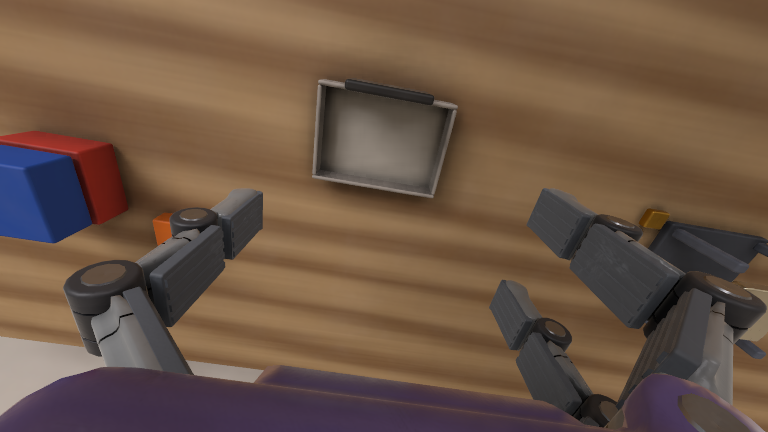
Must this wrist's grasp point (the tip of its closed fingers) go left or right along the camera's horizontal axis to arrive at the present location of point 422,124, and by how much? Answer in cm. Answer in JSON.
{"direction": "right", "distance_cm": 2.5}

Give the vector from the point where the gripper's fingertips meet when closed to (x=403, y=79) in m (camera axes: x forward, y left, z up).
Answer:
(0.059, -0.010, 0.105)

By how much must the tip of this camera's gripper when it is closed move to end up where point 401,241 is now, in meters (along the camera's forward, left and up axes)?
(0.119, -0.012, -0.015)

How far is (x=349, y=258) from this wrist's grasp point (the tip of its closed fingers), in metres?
0.138

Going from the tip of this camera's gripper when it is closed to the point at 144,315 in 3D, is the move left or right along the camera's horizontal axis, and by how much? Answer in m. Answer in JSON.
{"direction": "left", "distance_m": 0.059}

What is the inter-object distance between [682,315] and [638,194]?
0.237 metres

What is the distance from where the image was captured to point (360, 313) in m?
0.307

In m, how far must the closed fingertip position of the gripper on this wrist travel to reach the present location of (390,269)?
0.141

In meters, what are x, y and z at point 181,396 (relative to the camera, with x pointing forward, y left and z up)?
(0.027, 0.019, -0.017)

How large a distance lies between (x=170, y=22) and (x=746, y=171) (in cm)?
44.4

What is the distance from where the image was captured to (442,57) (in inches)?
7.85

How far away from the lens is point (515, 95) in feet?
0.686

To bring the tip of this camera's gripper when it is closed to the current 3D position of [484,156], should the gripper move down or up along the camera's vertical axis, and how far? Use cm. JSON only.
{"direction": "up", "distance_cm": 5.5}

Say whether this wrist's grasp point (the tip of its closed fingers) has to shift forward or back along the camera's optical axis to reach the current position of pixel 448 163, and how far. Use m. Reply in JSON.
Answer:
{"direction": "forward", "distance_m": 0.086}

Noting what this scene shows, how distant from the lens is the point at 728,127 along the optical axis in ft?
0.709

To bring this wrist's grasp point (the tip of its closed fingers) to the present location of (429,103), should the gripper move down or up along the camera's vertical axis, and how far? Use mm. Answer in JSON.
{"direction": "up", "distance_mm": 73}

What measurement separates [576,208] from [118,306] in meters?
0.148

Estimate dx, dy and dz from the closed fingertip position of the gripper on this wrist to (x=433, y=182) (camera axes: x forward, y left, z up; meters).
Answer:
(0.077, -0.034, 0.034)

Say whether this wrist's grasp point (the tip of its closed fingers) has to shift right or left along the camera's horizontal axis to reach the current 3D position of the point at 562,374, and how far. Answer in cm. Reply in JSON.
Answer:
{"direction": "right", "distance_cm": 6.3}

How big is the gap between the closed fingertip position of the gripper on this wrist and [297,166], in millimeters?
126
